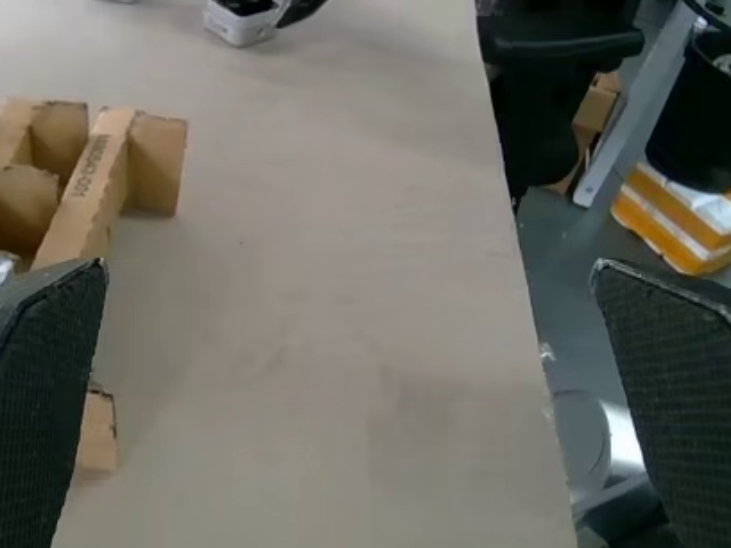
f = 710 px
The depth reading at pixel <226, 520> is 22.8 centimeters.
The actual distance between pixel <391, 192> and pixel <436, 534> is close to 18.3 centimeters.
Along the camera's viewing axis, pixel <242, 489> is 23.7 centimeters out.
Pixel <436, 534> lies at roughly 24.3 centimeters from the camera.
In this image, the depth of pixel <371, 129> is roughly 41.1 centimeters.
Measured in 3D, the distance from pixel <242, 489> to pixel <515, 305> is 15.6 centimeters.
